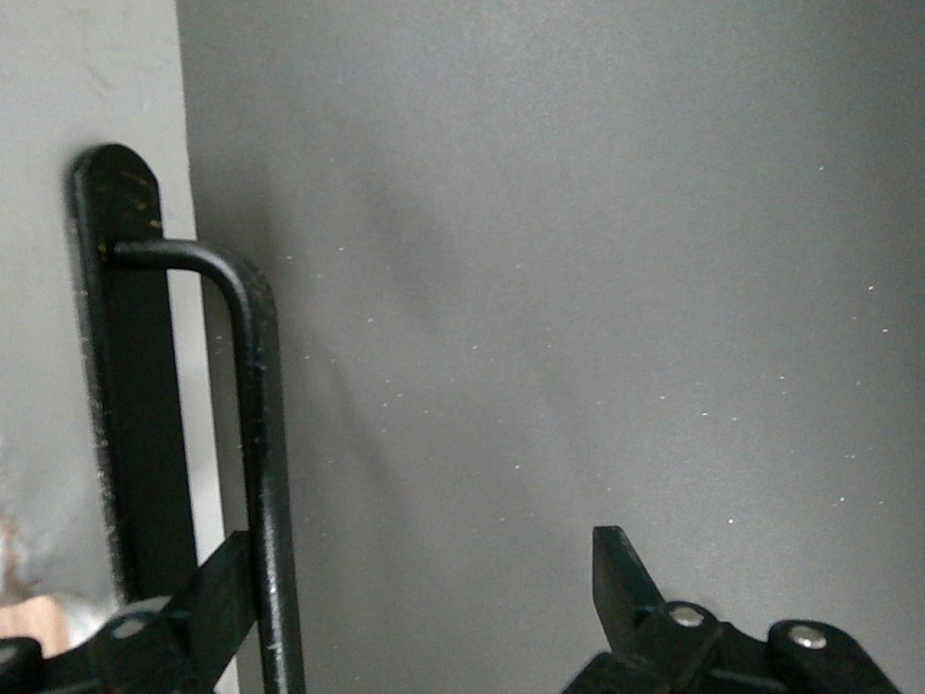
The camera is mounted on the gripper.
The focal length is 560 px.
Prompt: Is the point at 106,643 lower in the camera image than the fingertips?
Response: Yes.

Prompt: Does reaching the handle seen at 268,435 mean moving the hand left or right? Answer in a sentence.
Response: The side of the gripper that the handle seen at 268,435 is on is the left.

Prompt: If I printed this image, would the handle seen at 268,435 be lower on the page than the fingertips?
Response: No.

